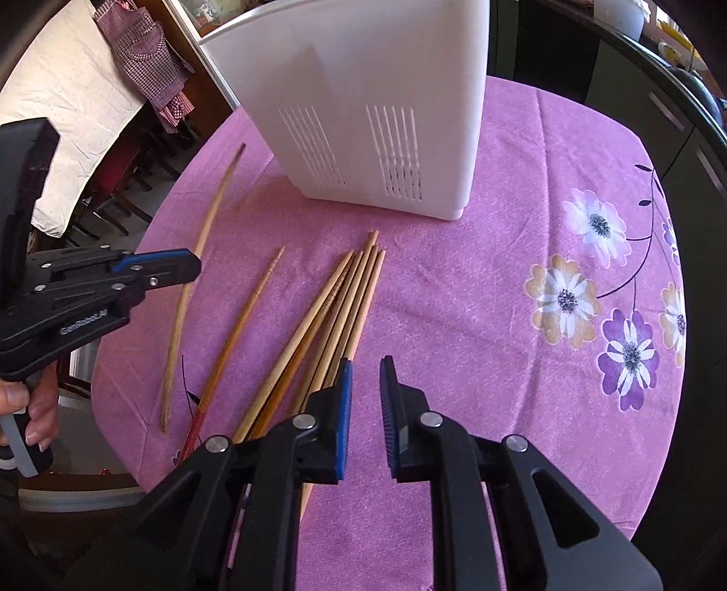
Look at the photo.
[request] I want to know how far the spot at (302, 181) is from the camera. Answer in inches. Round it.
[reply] 8 inches
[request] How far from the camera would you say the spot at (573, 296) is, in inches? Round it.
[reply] 6 inches
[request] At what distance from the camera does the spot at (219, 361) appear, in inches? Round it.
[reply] 7 inches
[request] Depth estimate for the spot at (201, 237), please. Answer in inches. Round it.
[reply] 9 inches
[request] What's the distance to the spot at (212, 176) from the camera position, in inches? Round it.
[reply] 11 inches
